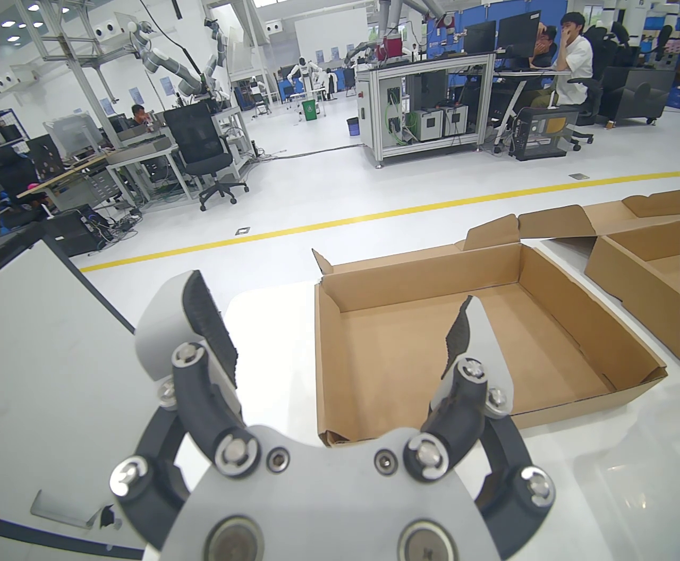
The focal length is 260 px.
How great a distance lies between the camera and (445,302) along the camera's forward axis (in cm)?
39.1

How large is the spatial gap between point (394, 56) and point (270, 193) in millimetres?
1923

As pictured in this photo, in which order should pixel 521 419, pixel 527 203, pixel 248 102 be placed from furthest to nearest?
1. pixel 248 102
2. pixel 527 203
3. pixel 521 419

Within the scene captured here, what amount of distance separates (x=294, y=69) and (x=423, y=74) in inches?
169.66

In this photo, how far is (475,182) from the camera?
227.0cm

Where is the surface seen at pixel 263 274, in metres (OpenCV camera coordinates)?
(-0.475, -0.066, 1.792)

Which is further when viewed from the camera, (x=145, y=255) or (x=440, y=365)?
(x=145, y=255)

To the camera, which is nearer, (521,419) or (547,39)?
(521,419)

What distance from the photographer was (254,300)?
480mm

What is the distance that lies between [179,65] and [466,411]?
12.759ft

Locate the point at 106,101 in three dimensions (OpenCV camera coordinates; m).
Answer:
(-3.411, -2.768, 3.526)

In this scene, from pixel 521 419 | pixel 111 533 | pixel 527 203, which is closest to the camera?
pixel 521 419

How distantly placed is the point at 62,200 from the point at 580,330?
4.202m

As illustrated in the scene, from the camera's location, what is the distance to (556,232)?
1.410ft

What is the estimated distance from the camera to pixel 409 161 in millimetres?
2898

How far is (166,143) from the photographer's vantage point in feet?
9.669

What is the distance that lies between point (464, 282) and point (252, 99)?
737.5 centimetres

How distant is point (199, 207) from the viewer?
301.4cm

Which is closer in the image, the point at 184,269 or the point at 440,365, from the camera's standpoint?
the point at 440,365

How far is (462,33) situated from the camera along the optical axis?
262.0 centimetres

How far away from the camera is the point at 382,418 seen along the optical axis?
10.90 inches

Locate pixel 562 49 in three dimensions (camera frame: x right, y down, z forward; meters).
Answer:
(2.244, -2.269, 2.135)

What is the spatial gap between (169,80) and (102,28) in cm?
96.2
